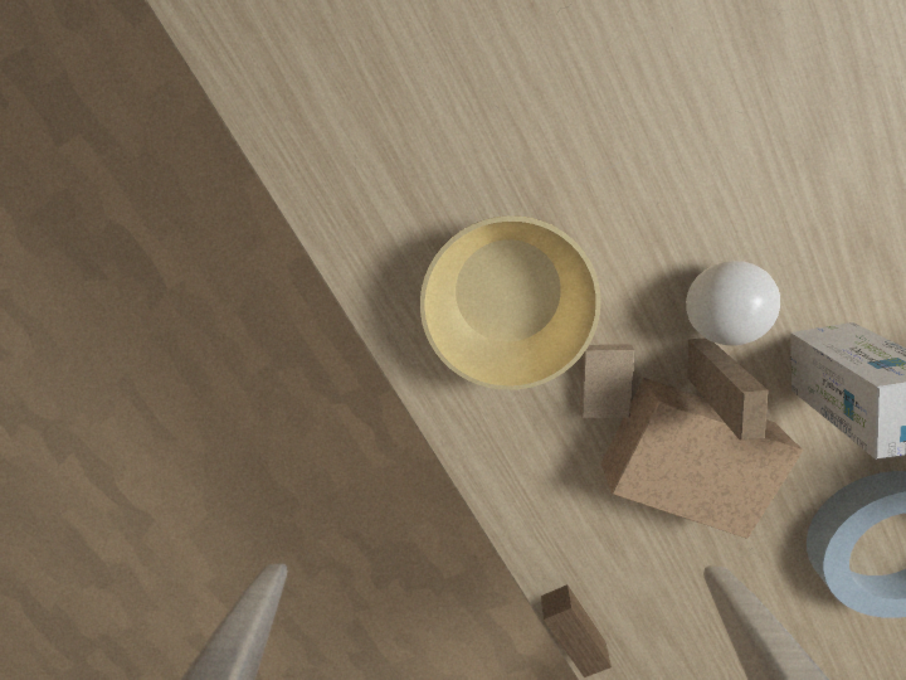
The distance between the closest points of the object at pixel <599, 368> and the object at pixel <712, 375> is 4 centimeters.
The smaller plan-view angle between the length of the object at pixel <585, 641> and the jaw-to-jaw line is 58°.
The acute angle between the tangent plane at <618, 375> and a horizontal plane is 0°.
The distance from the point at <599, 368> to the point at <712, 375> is 7 centimeters.
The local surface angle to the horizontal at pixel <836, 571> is 0°.
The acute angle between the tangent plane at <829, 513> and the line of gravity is 0°.
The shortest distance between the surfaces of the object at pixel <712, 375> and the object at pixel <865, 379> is 5 centimeters.
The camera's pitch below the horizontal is 71°.
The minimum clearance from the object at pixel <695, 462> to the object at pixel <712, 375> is 1 centimeter.
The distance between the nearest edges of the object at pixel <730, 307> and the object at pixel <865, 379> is 3 centimeters.
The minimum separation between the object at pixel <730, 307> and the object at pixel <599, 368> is 4 centimeters.
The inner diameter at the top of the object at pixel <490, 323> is 10 centimeters.
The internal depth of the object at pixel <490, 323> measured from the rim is 4 centimeters.
